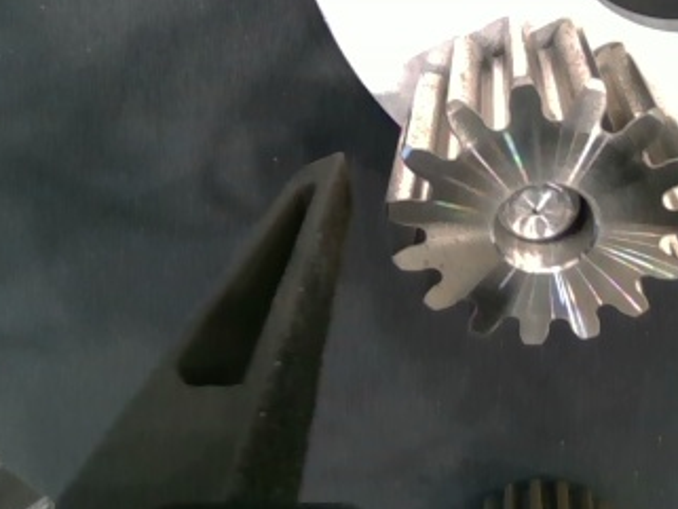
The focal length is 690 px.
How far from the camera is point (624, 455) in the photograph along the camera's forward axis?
0.624 feet

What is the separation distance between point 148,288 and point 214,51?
6.9 centimetres

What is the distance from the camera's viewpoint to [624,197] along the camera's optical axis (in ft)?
0.329

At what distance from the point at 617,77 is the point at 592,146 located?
2.0cm

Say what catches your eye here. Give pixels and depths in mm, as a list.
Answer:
- larger gear (541, 186): 104 mm

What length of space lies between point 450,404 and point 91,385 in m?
0.101

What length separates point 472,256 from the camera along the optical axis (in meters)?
0.113

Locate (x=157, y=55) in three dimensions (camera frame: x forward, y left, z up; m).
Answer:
(0.147, 0.036, 0.041)

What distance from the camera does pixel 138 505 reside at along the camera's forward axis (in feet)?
0.235

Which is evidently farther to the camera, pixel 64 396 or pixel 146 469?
pixel 64 396

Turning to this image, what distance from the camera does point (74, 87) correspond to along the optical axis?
0.156 m

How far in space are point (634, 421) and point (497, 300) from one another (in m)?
0.093

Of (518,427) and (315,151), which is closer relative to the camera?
(315,151)

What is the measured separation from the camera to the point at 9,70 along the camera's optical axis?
0.157m

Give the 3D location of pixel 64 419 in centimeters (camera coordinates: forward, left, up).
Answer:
(22.3, 7.8, -4.8)

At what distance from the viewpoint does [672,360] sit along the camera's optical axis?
166mm

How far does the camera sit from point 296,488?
3.54 inches
